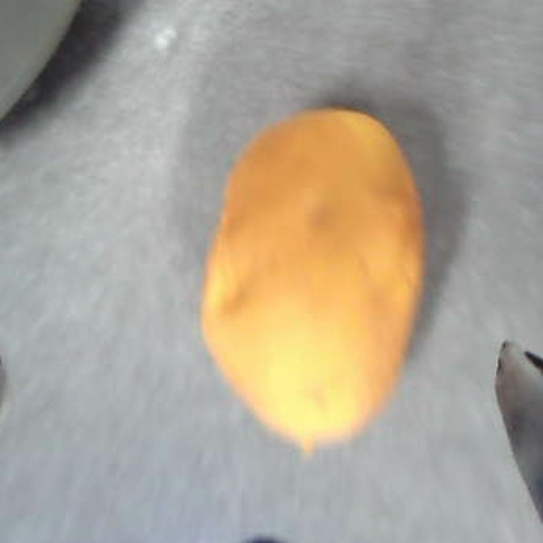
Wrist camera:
Is the gripper going to be short of the potato even after moving 21 mm in the direction it points? Write 1 for yes and 0 for no.

1

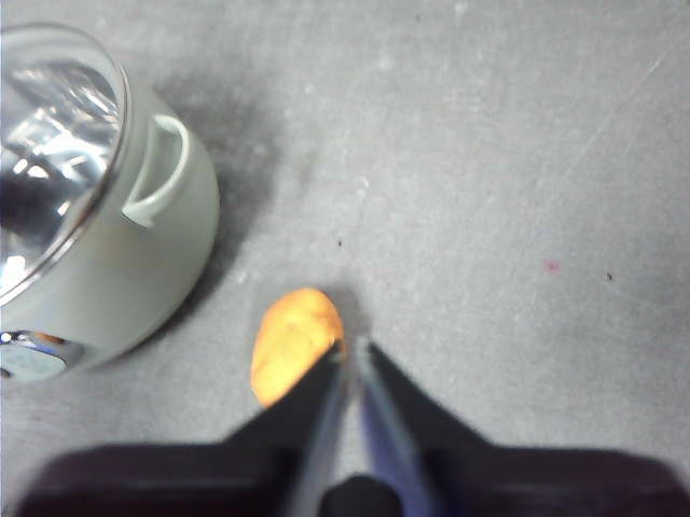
Is the gripper going to be short of the potato even after moving 100 mm in the direction it points? Write 1 for yes and 0 for no.

1

